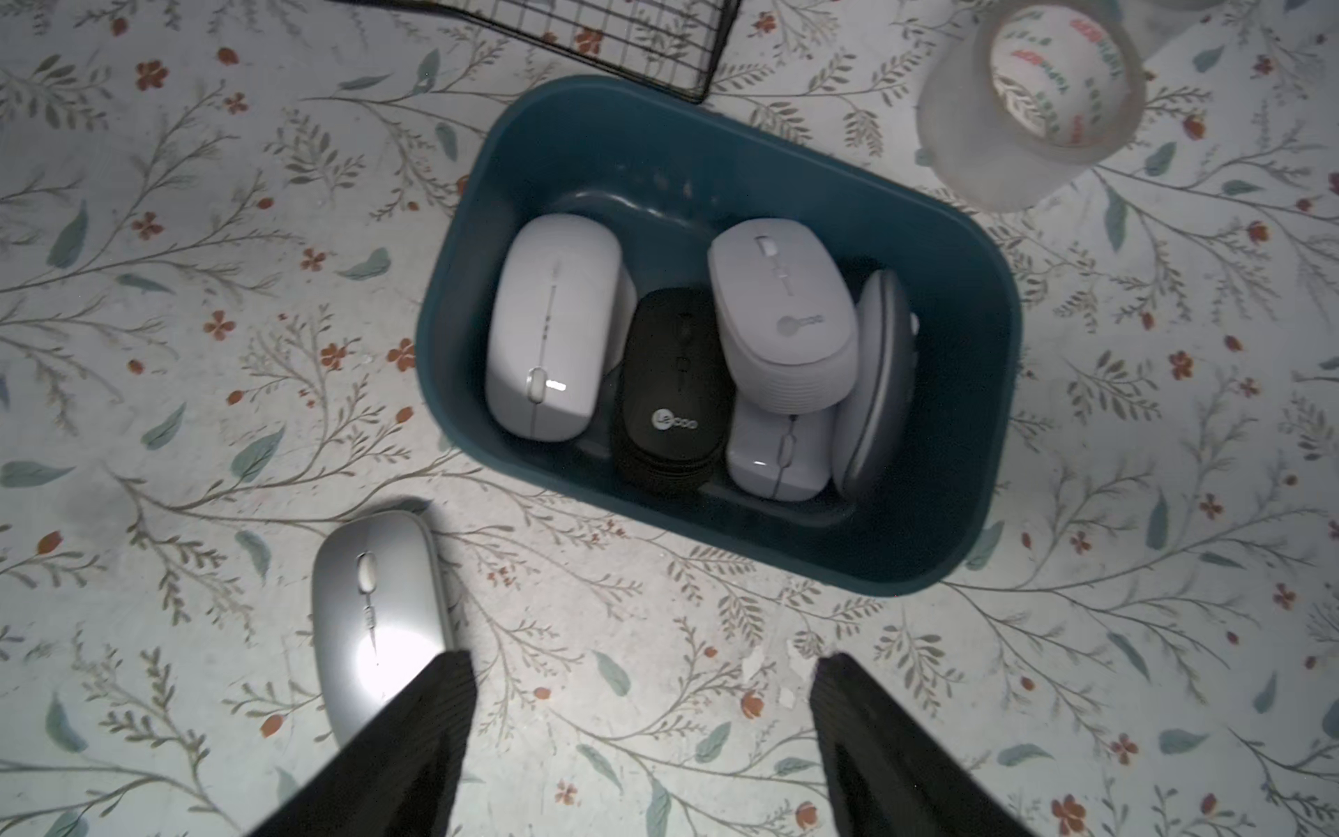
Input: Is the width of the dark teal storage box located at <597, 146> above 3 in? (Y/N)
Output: Y.
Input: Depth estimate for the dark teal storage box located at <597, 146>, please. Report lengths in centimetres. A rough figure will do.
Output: Approximately 23 cm.
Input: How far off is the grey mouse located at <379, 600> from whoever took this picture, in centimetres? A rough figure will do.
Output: Approximately 21 cm.
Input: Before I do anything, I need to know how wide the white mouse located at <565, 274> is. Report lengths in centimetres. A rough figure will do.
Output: Approximately 6 cm.
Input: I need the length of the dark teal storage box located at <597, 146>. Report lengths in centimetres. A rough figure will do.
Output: Approximately 24 cm.
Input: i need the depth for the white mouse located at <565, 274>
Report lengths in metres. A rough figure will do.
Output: Approximately 0.22 m.
